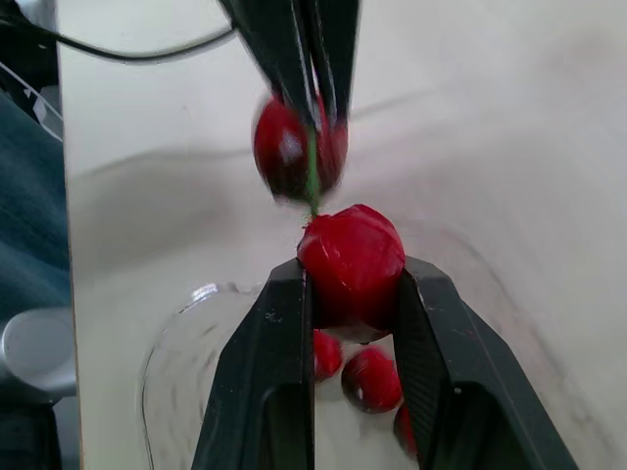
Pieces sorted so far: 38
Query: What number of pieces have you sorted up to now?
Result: I've sorted 38 pieces so far.
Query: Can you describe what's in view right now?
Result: My gripper is holding a shiny red fruit like a cherry by a pale table, with a dark tool above it by a green stem and more red fruit in a clear dish below.
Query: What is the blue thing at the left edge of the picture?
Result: It looks like blue denim fabric, probably someone's jeans.
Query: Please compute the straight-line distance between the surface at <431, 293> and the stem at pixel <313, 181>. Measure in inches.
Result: 1.4 in
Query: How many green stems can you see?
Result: I can see one green stem.
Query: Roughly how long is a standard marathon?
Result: A marathon is about 42.2 kilometres long.
